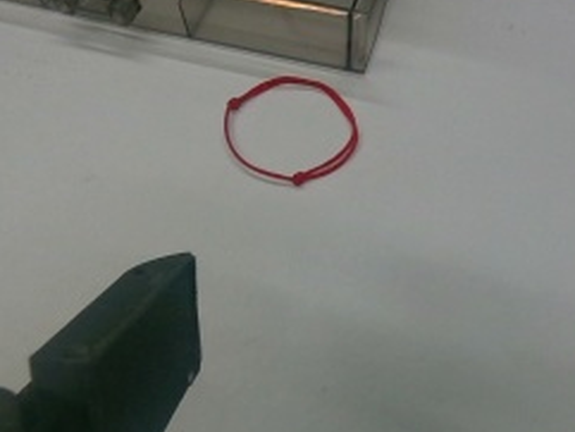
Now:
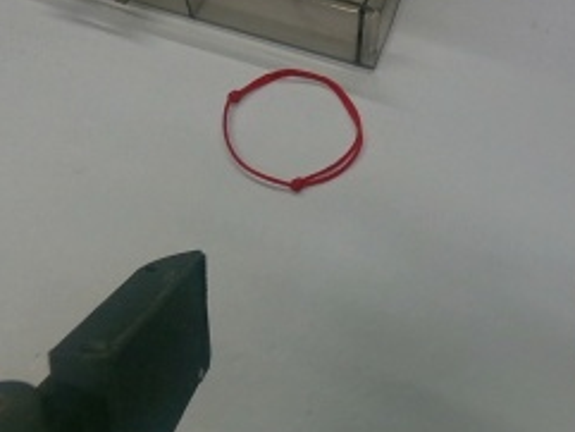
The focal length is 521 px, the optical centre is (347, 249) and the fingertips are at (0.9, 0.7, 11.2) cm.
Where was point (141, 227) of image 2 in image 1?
[148, 227]
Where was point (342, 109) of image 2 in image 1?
[337, 110]
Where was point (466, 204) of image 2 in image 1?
[461, 189]
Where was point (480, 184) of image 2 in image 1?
[473, 171]
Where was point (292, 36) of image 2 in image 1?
[285, 49]
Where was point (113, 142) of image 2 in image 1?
[119, 150]
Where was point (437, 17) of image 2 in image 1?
[421, 25]
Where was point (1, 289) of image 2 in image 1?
[13, 292]
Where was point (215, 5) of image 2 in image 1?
[212, 25]
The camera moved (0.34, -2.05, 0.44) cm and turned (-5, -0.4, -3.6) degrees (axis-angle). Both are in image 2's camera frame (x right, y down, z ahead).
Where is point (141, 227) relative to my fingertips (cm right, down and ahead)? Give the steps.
In image 1: (148, 227)
Lens distortion: small
Without the rotation = (148, 227) rotated by (5, 0.4, 3.6) degrees = (154, 169)
Parallax in y = 169 - 227 = -58 px
Pixels from centre = 169 - 249 = -80 px
Depth = (focal length * move down - pixels from centre * move ahead) / parallax = (521 * (-2.05) - (-80) * 0.44) / (-58) = (-1068.05 - (-35.2)) / (-58) = -1032.85 / (-58) = 17.8 cm
Right of the camera = (x - centre x) * depth / focal length = (141 - 347) * 17.8 / 521 = -7.0 cm
Down from the camera = (y - centre y) * depth / focal length = (227 - 249) * 17.8 / 521 = -0.8 cm
From the fingertips = (right, down, depth) - fingertips = (-7.0, -0.8, 17.8) - (0.9, 0.7, 11.2) = (-7.9, -1.5, 6.6) cm
Between the fingers? no
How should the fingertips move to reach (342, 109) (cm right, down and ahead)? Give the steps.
In image 1: (337, 110)
Lens distortion: small
Without the rotation = (337, 110) rotated by (5, 0.4, 3.6) degrees = (351, 60)
Parallax in y = 60 - 109 = -49 px
Pixels from centre = 60 - 249 = -189 px
Depth = (focal length * move down - pixels from centre * move ahead) / parallax = (521 * (-2.05) - (-189) * 0.44) / (-49) = (-1068.05 - (-83.16)) / (-49) = -984.89 / (-49) = 20.1 cm
Right of the camera = (x - centre x) * depth / focal length = (342 - 347) * 20.1 / 521 = -0.2 cm
Down from the camera = (y - centre y) * depth / focal length = (109 - 249) * 20.1 / 521 = -5.4 cm
From the fingertips = (right, down, depth) - fingertips = (-0.2, -5.4, 20.1) - (0.9, 0.7, 11.2) = (-1.1, -6.1, 8.9) cm
Between the fingers? no
